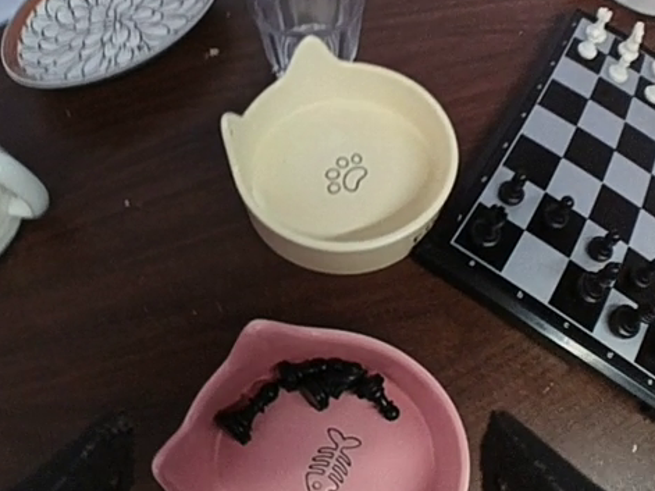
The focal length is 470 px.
| distance, fingertips to the patterned plate at [127, 0] | 420 millimetres |
| end effector centering move for the pink cat-eared bowl at [408, 466] | right by 48 millimetres, down by 113 millimetres |
| remaining TCP advance to the board at [643, 174] | 181 millimetres |
| the pink cat-eared bowl at [408, 466] forward separation from the fingertips along the approach axis | 64 millimetres |
| end effector lateral offset to the board at [643, 174] | right by 223 millimetres |
